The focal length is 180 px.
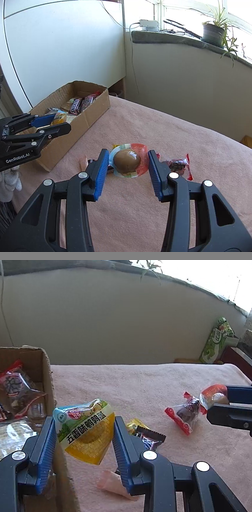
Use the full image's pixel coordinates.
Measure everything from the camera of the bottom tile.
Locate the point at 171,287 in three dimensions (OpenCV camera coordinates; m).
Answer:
(0.229, -0.438, 0.720)

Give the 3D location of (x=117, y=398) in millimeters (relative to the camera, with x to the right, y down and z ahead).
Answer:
(-13, 20, 288)

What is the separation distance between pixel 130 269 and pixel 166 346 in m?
0.450

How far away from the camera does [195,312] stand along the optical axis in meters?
0.870

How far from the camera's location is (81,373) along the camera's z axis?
30.9 cm

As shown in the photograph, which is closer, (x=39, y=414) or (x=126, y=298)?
(x=39, y=414)

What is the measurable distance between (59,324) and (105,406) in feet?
2.040

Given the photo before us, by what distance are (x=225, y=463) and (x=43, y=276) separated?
72.1 cm

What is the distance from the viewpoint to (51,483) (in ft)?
0.421

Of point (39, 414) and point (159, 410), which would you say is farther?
point (159, 410)

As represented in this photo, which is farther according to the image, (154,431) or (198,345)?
(198,345)

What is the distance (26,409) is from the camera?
0.195 metres

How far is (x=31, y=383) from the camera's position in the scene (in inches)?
8.61

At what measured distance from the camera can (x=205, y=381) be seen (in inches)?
15.94

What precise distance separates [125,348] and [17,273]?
1.869 ft

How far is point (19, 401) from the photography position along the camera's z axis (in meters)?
0.194

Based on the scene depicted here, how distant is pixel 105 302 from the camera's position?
0.654m

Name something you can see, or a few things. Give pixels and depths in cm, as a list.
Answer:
- pink cloth-covered worktop (131,382): 33.2 cm
- red-edged bag (185,414): 26.5 cm
